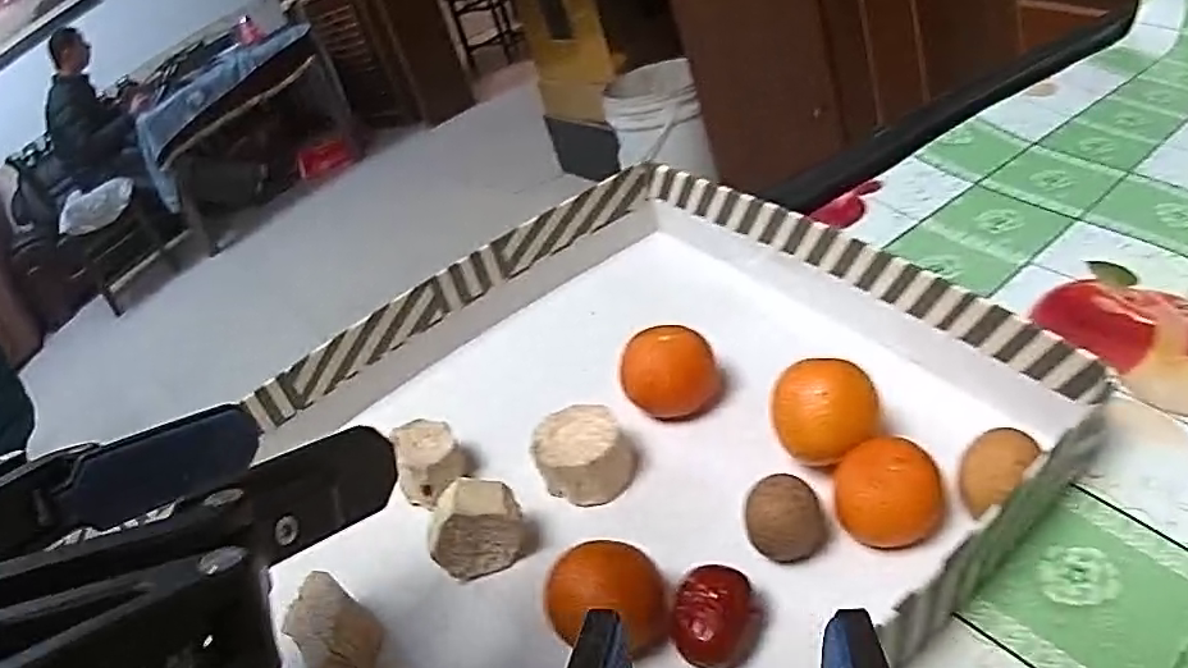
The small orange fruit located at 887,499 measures 3.0cm across.
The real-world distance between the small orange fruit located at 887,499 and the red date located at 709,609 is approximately 5.5cm.
